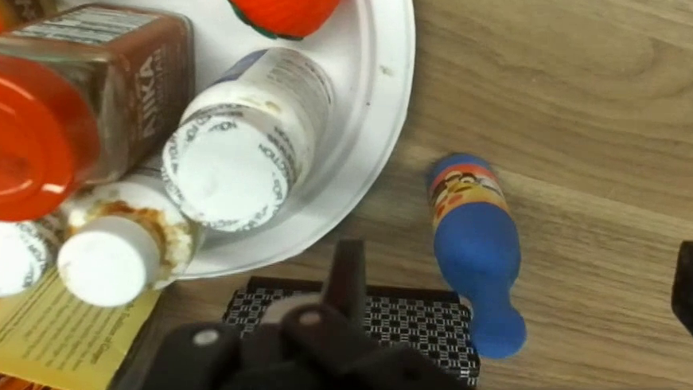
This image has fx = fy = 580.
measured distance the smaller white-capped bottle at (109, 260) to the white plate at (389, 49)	12.5 centimeters
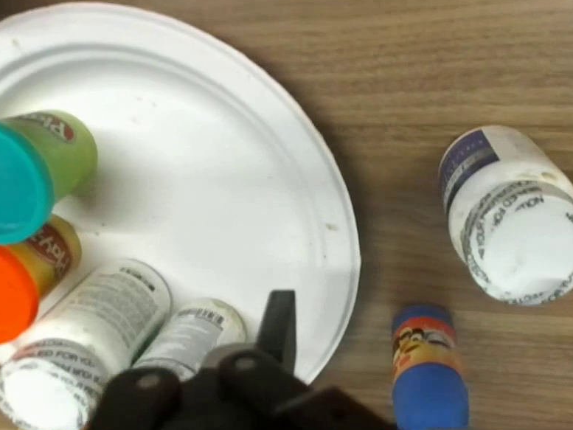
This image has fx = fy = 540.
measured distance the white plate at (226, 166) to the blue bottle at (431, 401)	14.0 centimeters
